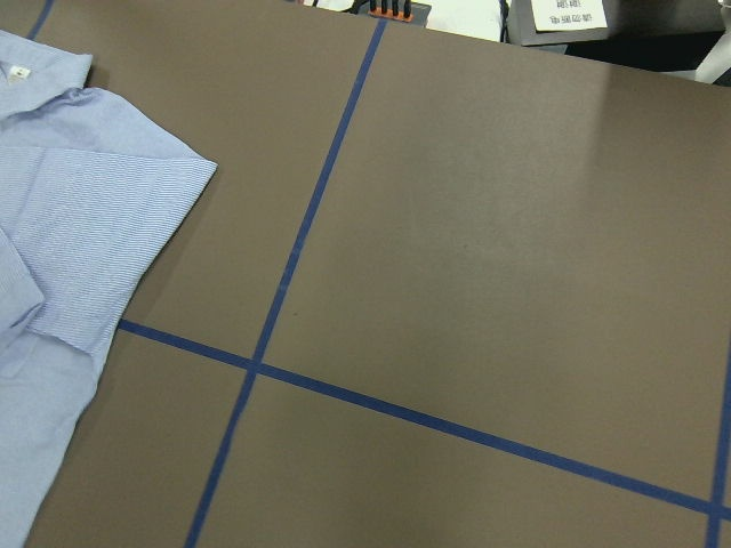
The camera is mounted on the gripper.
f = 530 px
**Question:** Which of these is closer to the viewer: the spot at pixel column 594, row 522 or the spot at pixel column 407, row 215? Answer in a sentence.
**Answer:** The closer one is the spot at pixel column 594, row 522.

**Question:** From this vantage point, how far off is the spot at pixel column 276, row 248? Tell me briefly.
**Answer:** 518 millimetres or so.

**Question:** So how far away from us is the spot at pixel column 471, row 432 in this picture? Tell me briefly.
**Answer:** Looks like 453 millimetres.

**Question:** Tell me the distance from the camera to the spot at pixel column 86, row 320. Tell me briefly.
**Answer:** Estimated at 496 millimetres.

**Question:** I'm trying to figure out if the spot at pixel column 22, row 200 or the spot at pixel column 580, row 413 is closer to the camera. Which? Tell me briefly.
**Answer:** The spot at pixel column 580, row 413, it seems.

